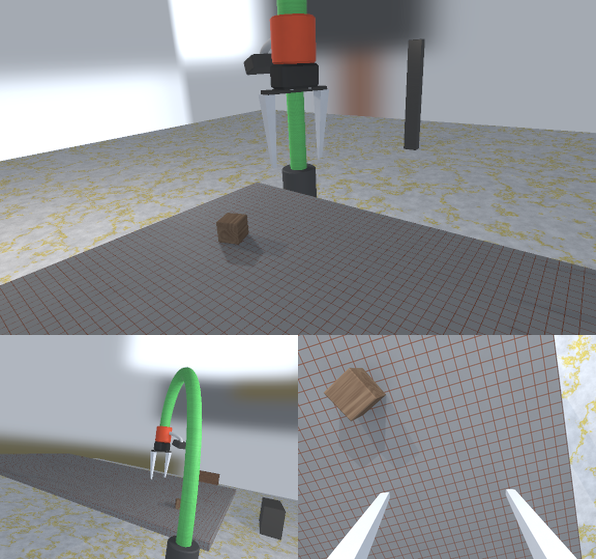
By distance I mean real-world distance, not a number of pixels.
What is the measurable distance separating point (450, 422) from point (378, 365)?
4.29 inches

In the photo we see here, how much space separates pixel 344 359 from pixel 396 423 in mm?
93

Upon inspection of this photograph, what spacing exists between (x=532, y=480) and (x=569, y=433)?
74.0 centimetres

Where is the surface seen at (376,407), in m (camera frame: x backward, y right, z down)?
(-0.277, -0.088, -0.048)

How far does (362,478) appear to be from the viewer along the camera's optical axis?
0.309 m

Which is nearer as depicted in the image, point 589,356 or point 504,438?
point 504,438

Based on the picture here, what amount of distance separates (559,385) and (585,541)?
114.3cm

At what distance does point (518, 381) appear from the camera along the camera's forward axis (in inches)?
10.43

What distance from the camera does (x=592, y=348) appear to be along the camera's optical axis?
0.818 metres

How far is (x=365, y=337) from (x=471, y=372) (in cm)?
12.7

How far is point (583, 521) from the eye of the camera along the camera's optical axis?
3.510 feet

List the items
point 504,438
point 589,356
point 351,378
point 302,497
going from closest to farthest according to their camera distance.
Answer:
point 351,378 → point 504,438 → point 302,497 → point 589,356

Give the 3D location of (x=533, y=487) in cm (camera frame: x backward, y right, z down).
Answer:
(-31.2, 12.2, 5.7)

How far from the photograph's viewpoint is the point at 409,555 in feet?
1.159

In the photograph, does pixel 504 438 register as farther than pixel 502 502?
No

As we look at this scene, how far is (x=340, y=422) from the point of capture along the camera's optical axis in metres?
0.283

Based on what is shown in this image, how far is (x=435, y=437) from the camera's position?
0.947 feet

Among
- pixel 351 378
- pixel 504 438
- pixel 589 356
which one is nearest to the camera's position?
pixel 351 378

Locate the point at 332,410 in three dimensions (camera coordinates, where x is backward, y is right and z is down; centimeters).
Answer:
(-27.8, -14.3, -4.6)

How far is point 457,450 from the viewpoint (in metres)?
0.295

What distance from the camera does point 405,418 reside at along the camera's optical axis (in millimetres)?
281

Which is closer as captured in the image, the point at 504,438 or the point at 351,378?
the point at 351,378

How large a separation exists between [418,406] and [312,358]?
133mm
